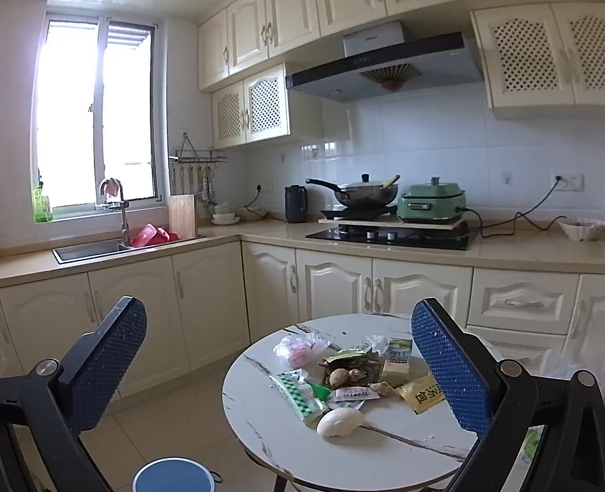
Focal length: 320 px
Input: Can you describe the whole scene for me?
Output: This is a kitchen with cream cabinets, a sink below a bright window, and a stove under a dark range hood. A round, pale table in front holds an assortment of food packets and bags, and a blue bucket-like container sits on the tiled floor beside it. Two black gripper fingers with blue textured pads reach in from the left and right.
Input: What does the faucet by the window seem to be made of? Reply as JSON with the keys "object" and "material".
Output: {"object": "faucet", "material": "metal"}
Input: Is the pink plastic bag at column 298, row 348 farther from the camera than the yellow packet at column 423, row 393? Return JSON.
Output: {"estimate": true}
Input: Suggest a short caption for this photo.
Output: Groceries on a round kitchen table
